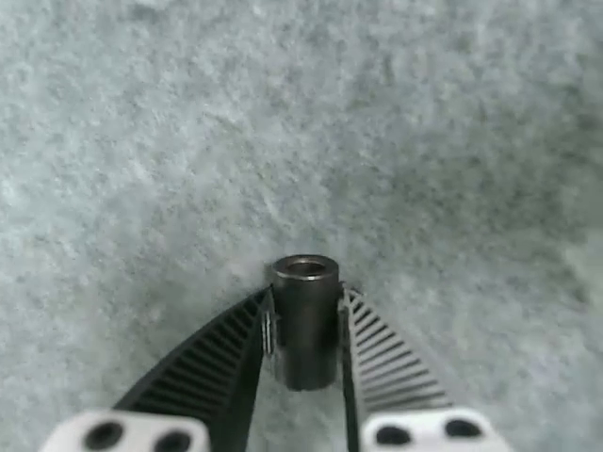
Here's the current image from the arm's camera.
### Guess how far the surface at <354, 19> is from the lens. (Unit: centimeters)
Approximately 8.7 centimeters.

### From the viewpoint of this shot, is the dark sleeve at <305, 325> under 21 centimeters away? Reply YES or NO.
YES.

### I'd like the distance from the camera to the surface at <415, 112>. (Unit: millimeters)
Approximately 90 millimeters.

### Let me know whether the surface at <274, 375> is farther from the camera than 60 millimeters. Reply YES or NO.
YES.

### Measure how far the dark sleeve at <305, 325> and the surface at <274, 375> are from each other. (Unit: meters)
Approximately 0.023 meters.

